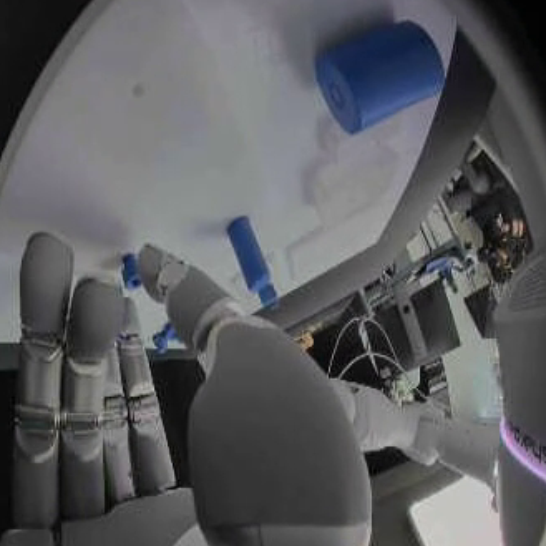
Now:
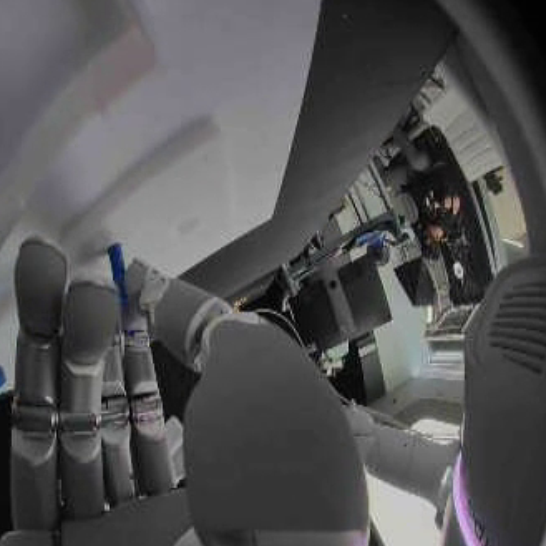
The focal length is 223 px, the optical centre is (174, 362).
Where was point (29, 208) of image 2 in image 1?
[318, 197]
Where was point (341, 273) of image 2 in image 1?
[413, 298]
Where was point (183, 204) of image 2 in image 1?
[353, 219]
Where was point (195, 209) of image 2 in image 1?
[354, 223]
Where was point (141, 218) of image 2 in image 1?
[338, 221]
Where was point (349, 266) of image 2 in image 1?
[420, 292]
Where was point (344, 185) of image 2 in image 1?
[422, 214]
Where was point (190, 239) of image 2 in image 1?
[341, 242]
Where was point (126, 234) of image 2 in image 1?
[328, 229]
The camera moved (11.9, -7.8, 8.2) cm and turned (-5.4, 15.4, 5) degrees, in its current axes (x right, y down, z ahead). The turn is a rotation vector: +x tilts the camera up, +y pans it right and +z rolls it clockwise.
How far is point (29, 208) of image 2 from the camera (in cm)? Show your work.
Same point in image 1: (318, 197)
Lens distortion: too large to triangulate
Estimated depth ≈ 6.6 cm
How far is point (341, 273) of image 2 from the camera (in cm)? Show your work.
Same point in image 1: (413, 298)
Lens distortion: too large to triangulate
Estimated depth ≈ 90.8 cm
